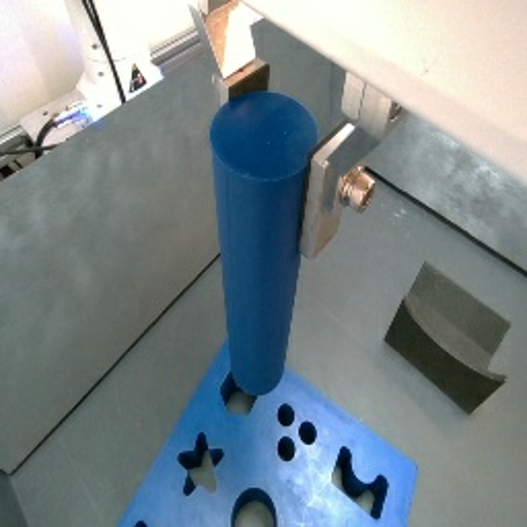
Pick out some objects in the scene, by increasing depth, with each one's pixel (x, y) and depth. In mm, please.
blue board with holes: [289, 449]; 352 mm
dark gray curved block: [439, 328]; 447 mm

